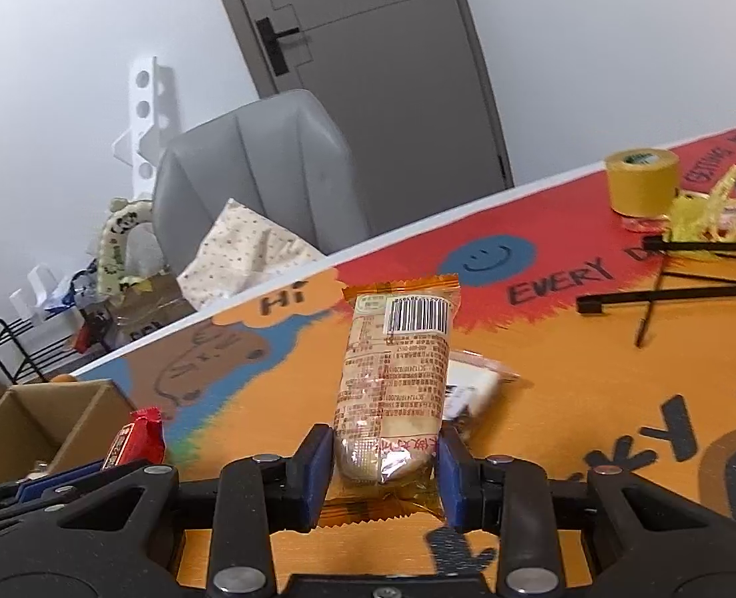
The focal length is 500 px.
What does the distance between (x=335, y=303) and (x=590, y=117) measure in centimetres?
108.3

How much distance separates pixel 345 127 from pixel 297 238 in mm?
1007

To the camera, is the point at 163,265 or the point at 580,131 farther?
the point at 163,265

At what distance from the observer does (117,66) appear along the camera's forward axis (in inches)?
63.81

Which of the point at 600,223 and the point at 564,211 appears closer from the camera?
the point at 600,223

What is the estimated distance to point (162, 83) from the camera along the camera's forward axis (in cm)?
169.0

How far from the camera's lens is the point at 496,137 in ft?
6.569

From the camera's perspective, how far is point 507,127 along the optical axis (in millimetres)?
1898

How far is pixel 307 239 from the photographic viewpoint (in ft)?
3.635

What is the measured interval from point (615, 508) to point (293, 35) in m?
1.957

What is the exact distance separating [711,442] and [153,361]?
1.765ft

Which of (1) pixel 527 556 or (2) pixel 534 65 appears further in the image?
(2) pixel 534 65

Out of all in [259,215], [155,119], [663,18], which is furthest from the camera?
[155,119]

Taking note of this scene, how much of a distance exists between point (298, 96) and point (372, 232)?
348 millimetres

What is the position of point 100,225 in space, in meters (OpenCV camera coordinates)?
(-1.141, -0.322, 1.899)

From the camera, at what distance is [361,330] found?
0.170 m

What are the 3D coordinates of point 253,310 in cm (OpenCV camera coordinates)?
(-12.9, 1.2, 55.1)

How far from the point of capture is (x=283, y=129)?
1030 millimetres

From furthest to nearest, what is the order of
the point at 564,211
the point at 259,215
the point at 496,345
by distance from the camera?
the point at 259,215 → the point at 564,211 → the point at 496,345

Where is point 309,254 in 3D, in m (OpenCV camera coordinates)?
(-0.123, -0.095, 1.057)

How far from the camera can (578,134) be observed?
1.331 meters

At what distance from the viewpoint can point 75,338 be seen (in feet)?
6.573

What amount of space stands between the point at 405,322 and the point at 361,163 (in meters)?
1.901
